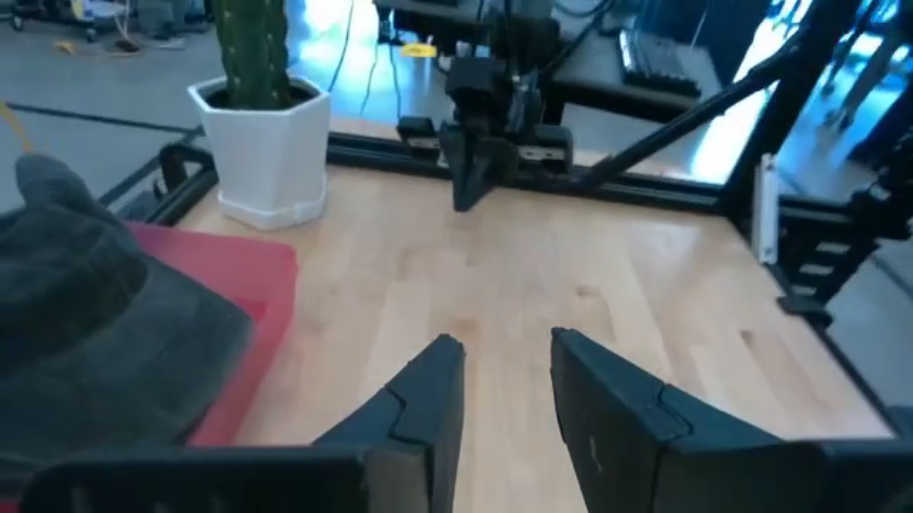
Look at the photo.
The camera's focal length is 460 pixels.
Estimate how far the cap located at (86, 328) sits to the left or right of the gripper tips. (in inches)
left 8.6 inches
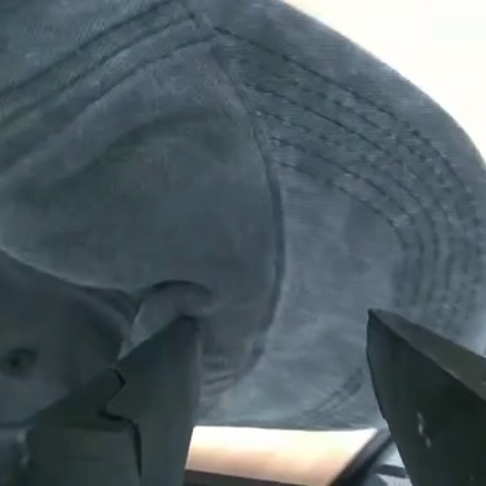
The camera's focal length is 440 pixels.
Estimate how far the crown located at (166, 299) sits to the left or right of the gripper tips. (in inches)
left 1.1 inches
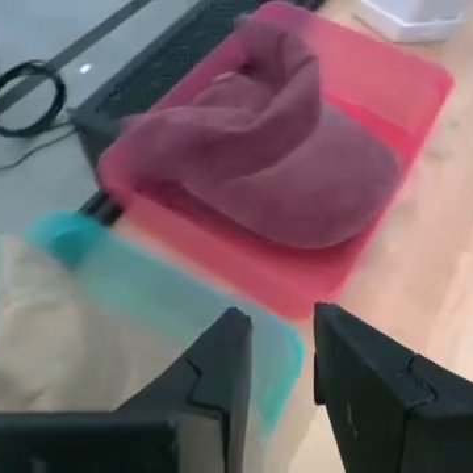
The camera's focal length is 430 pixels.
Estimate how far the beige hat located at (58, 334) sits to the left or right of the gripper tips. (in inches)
left 4.3 inches
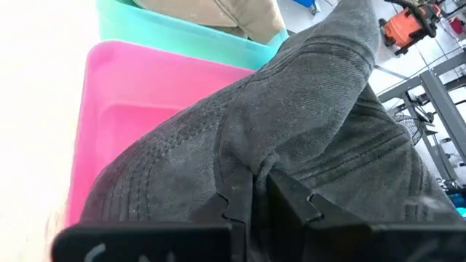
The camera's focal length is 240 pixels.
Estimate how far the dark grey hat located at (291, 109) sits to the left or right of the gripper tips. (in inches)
right 0.5 inches
